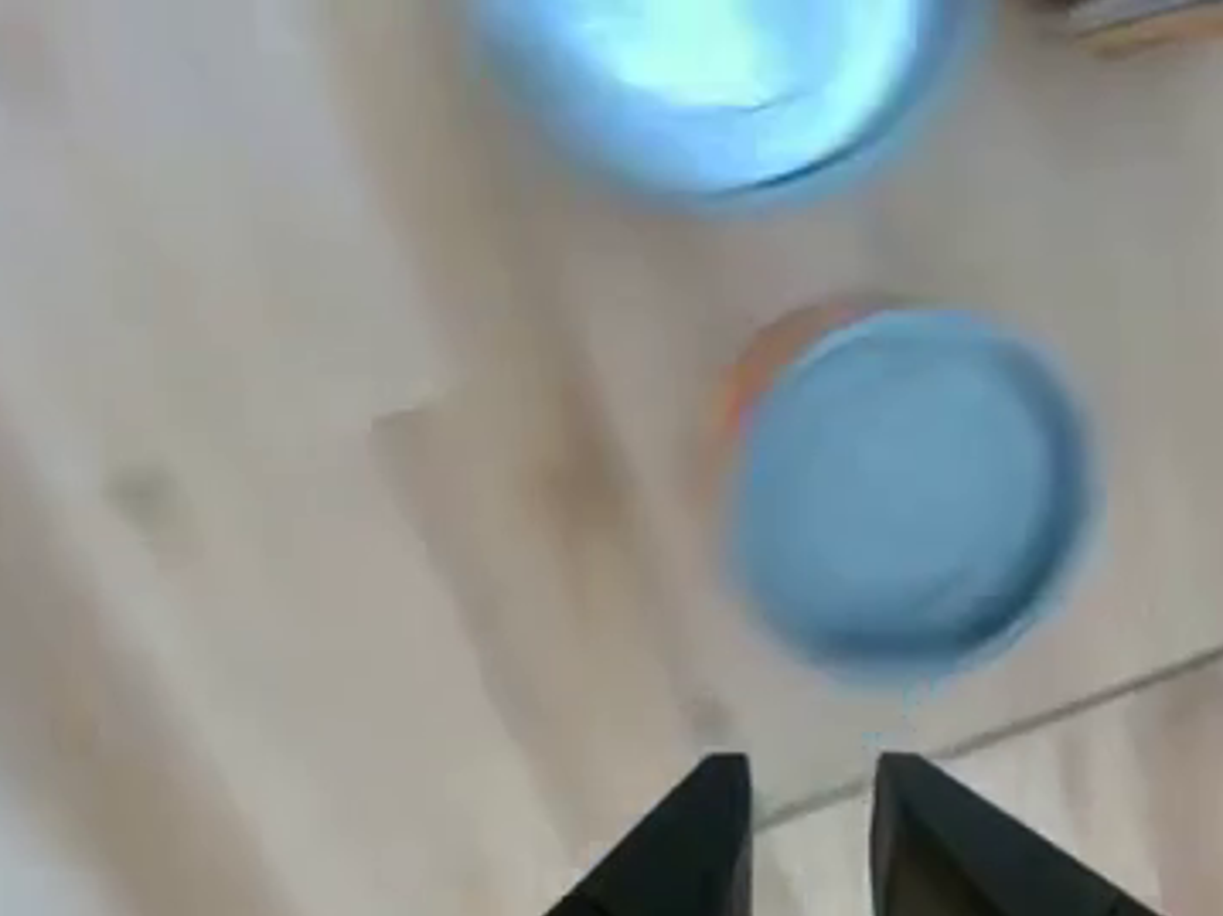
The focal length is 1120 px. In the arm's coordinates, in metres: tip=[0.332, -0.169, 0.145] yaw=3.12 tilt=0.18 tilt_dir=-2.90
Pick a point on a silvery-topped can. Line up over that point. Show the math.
Silvery-topped can: at (802, 110)
Spot straight below the gripper: (645, 494)
Gap right in the image: about 0.027 m
Gap up in the image: about 0.078 m
Image right, in the arm's axes = (cos(yaw), sin(yaw)) = (cos(3.12), sin(3.12)) = (-1.000, 0.022)
Image up, in the arm's axes = (-sin(yaw), cos(yaw)) = (-0.022, -1.000)
Move = gap right * image right + gap up * image up = 0.027 * (-1.000, 0.022) + 0.078 * (-0.022, -1.000) = (-0.029, -0.077) m
New position = tip + move = (0.332, -0.169) + (-0.029, -0.077) = (0.303, -0.246) m
Length of the move = sqrt((-0.029)^2 + (-0.077)^2) = 0.082 m
Lined up before moving (within 0.02 m)? 0.082 >= 0.02, so no
